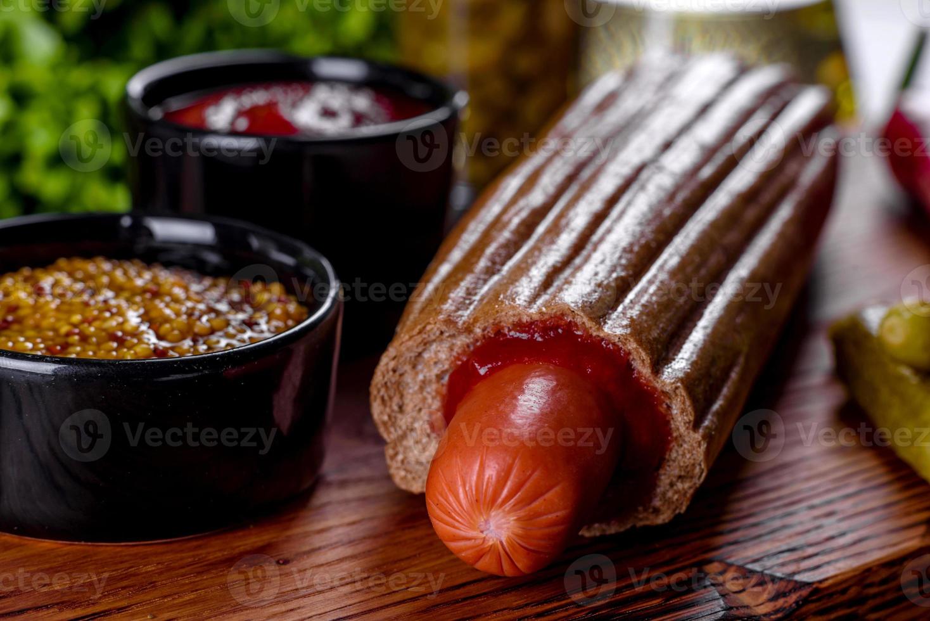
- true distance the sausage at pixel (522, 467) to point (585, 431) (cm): 1.5
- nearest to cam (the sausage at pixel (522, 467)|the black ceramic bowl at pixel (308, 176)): sausage
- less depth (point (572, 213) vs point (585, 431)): point (585, 431)
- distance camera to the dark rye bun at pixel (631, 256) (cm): 30.3
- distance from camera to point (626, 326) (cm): 28.5
